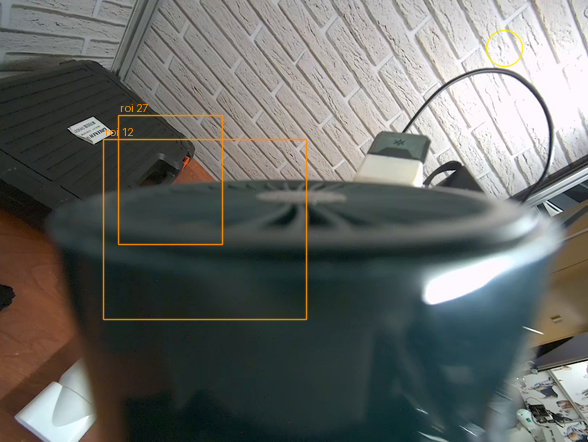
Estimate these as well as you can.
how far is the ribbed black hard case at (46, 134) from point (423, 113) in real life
around 761 mm
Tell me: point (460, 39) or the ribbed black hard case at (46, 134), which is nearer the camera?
the ribbed black hard case at (46, 134)
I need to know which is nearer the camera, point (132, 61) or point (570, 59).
point (570, 59)
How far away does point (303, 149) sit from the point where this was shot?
around 728 mm
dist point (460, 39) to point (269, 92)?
around 446 mm
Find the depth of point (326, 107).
around 659 mm
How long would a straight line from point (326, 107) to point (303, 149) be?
around 126 mm
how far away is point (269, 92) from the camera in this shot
around 667 mm
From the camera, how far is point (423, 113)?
around 623 mm
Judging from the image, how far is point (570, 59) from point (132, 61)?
around 1034 mm
